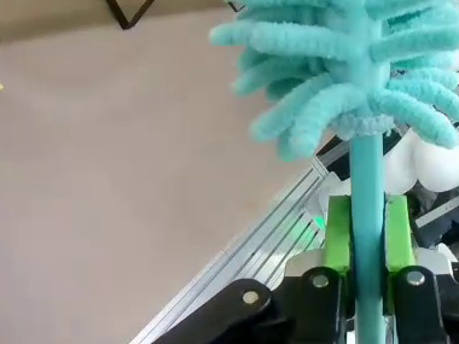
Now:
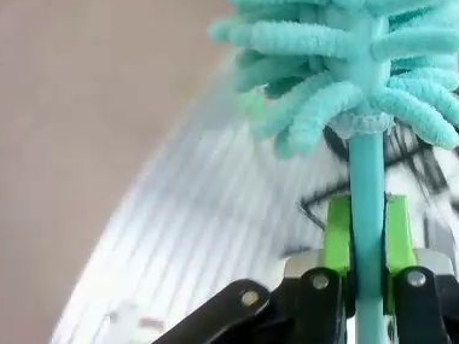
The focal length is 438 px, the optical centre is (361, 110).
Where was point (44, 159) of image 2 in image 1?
[120, 228]
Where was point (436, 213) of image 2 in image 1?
out of view
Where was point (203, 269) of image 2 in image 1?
out of view
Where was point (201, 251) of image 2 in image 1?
out of view
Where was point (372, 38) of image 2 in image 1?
moved
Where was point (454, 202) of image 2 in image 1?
out of view
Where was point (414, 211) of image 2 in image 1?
out of view
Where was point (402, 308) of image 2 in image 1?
on the gripper
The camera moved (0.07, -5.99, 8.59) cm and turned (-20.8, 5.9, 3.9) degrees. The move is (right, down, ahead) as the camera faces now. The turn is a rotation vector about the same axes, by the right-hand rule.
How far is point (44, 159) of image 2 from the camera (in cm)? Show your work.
Same point in image 1: (120, 228)
Lens distortion: too large to triangulate
Estimated depth ≈ 40.0 cm
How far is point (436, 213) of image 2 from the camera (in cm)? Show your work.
Same point in image 1: out of view, so can't triangulate
Estimated depth ≈ 119.0 cm
